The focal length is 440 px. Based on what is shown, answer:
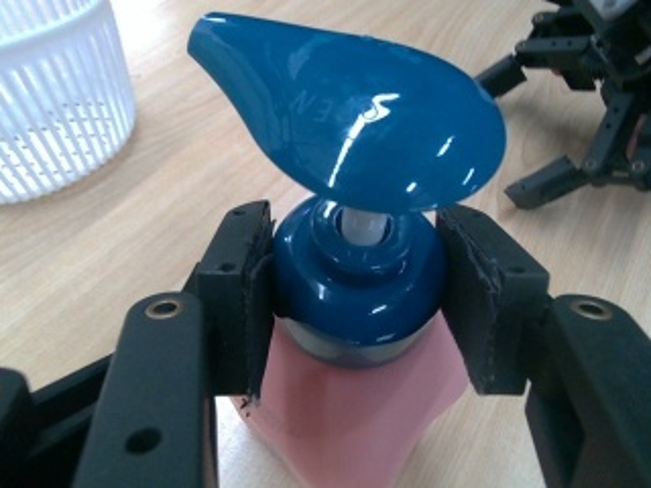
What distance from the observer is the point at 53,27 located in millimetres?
202

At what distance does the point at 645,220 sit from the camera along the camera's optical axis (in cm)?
28.1

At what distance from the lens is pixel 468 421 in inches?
8.11

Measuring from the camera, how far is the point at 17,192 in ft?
0.819

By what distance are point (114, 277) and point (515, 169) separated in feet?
0.857

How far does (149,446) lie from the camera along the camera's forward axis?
5.0cm

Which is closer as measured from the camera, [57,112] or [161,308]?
[161,308]

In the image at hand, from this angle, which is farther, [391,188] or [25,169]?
[25,169]

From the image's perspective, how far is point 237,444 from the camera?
0.645ft

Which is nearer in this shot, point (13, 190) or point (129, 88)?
point (13, 190)

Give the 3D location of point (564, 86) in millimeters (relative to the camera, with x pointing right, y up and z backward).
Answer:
(192, 127, -353)

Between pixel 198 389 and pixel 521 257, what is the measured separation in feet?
0.196

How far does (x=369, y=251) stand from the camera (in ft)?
0.269

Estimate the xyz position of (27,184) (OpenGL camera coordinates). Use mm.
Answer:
(-169, 34, -248)

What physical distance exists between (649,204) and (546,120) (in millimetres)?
91

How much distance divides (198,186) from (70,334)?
11.1 centimetres

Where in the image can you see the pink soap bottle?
[357, 401]

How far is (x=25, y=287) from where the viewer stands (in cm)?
23.3
